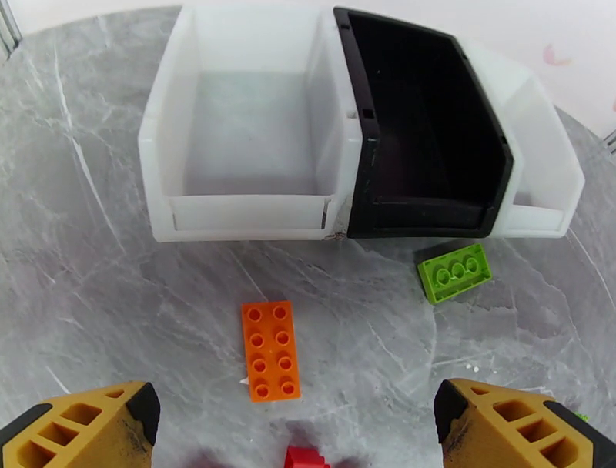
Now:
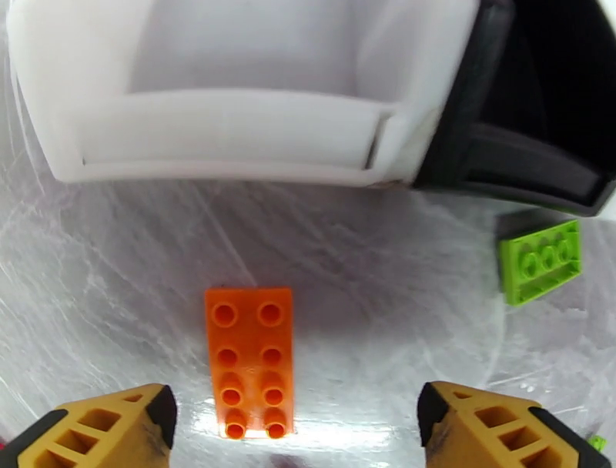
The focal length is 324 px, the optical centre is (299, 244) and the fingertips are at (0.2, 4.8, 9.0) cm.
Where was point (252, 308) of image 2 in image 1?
[270, 310]
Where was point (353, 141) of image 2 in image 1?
[313, 215]
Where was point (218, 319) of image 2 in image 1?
[251, 317]
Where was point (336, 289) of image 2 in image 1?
[316, 302]
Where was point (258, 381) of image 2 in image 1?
[275, 356]
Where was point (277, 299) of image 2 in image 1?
[283, 305]
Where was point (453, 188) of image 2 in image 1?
[371, 234]
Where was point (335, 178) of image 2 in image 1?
[307, 235]
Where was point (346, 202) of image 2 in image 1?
[316, 254]
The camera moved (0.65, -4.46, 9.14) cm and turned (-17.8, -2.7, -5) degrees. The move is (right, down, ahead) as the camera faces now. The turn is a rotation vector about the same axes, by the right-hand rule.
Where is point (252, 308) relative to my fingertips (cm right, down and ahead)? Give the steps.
Same point in image 1: (270, 310)
Lens distortion: small
With the camera's turn undone = (270, 310) rotated by (17.8, 2.7, 5) degrees = (285, 206)
Disparity in y = 206 − 308 = -102 px
Pixels from centre = 206 − 244 = -38 px
Depth = (focal length × move down − pixels from centre × move ahead) ÷ disparity = (324 × (-4.46) − (-38) × 9.14) ÷ (-102) = (-1445.04 − (-347.32)) ÷ (-102) = -1097.72 ÷ (-102) = 10.8 cm
Right of the camera = (x − centre x) × depth ÷ focal length = (252 − 299) × 10.8 ÷ 324 = -1.6 cm
Down from the camera = (y − centre y) × depth ÷ focal length = (308 − 244) × 10.8 ÷ 324 = 2.1 cm
From the fingertips = (right, down, depth) − fingertips = (-1.6, 2.1, 10.8) − (0.2, 4.8, 9.0) = (-1.8, -2.7, 1.8) cm
Would the fingertips close on that exact spot? no
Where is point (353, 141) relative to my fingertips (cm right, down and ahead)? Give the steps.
Same point in image 1: (313, 215)
Lens distortion: too large to triangulate
Depth ≈ 8.6 cm
Right of the camera ≈ 1.5 cm
Down from the camera ≈ -2.9 cm
From the fingertips = (right, down, depth) − fingertips = (1.5, -2.9, 8.6) − (0.2, 4.8, 9.0) = (1.3, -7.7, -0.4) cm
Would the fingertips close on that exact spot? no
